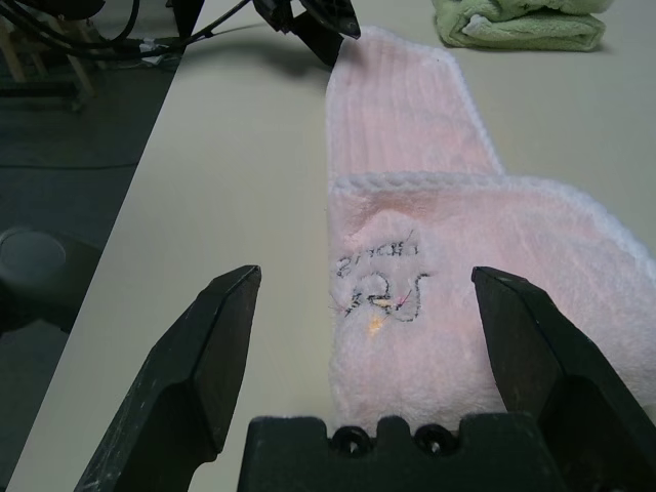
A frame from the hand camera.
Estimate depth: point (319, 107). I need it in inches. Digits only. -> 13.3
What's the camera depth reading for point (633, 145) in inches? Digits only. -> 11.5
Work out which of point (108, 107) and point (400, 26) is closer to the camera. -> point (400, 26)
Does point (86, 84) lie beyond 200 inches of the camera? (yes/no) -> no
How far do you reckon point (400, 26) is from point (319, 107) in inches? Digits only. -> 7.8
How far back from the lens is point (477, 111) in inches? Digits only. -> 12.5
How far do you reckon point (86, 84) is from point (108, 107) in inches? Digits only. -> 8.4
What's the depth to point (287, 126) in inches? Digits only. -> 12.5
